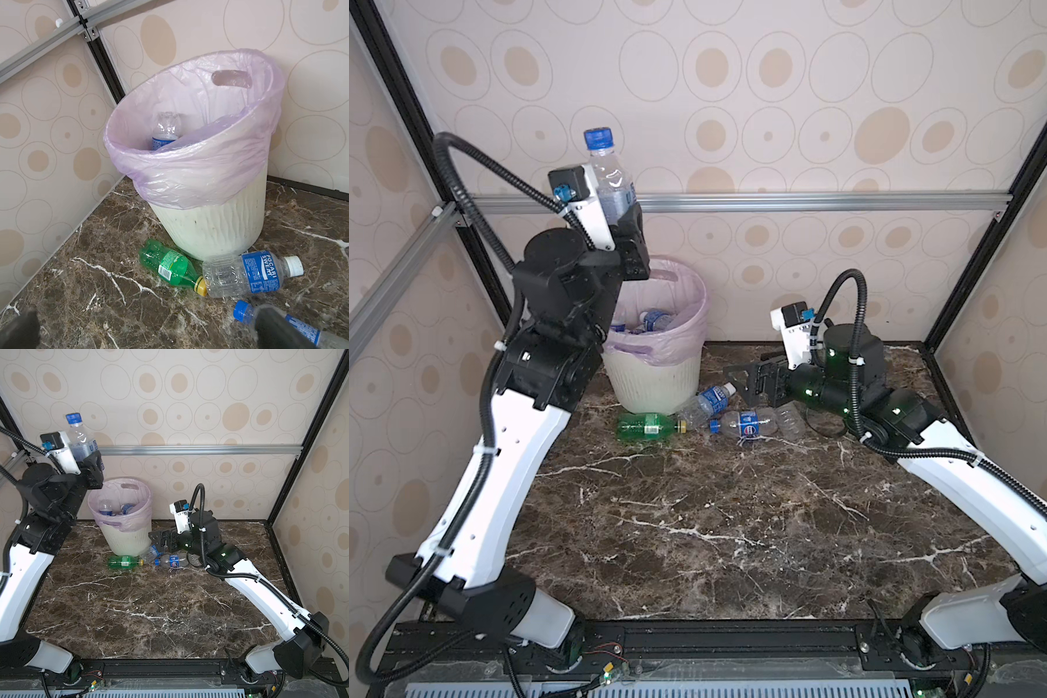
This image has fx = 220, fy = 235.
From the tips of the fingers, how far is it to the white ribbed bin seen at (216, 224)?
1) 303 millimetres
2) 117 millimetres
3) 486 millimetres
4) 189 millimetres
1
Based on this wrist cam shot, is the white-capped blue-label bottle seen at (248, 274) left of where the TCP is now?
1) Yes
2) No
2
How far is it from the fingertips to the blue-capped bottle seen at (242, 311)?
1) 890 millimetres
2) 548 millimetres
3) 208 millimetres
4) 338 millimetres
4
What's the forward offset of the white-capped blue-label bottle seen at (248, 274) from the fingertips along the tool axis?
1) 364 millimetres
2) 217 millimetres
2
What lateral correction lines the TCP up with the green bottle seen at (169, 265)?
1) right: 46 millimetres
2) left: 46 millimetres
1
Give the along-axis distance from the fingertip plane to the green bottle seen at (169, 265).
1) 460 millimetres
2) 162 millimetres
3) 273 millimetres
3
